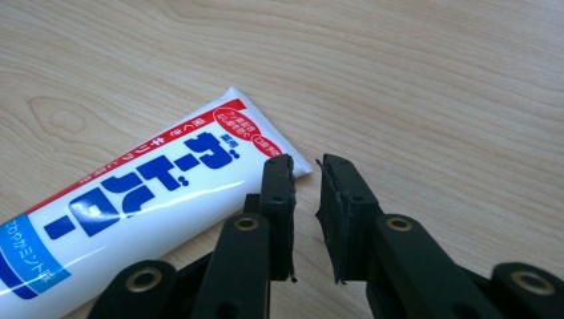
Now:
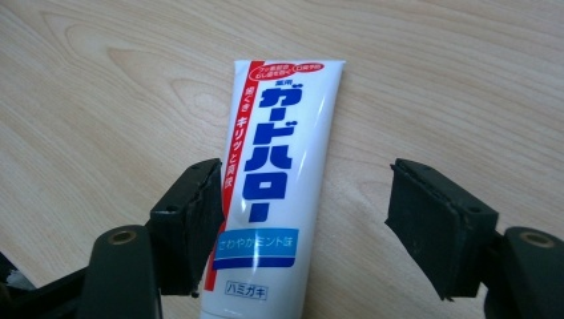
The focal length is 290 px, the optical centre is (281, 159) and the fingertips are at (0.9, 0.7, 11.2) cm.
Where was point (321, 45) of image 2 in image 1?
[190, 61]
